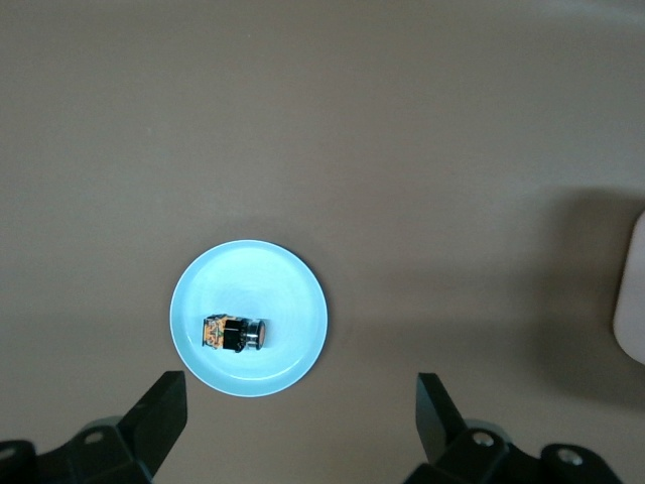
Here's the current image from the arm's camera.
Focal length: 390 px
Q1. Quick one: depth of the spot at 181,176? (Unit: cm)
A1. 47.0 cm

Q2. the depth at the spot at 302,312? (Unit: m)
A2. 0.468 m

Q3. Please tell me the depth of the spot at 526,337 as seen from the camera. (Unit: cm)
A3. 46.9 cm

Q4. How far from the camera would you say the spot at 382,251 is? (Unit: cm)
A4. 46.9 cm

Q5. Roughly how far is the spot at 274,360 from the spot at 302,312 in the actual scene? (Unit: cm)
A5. 6.9 cm

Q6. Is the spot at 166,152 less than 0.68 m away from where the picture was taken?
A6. yep

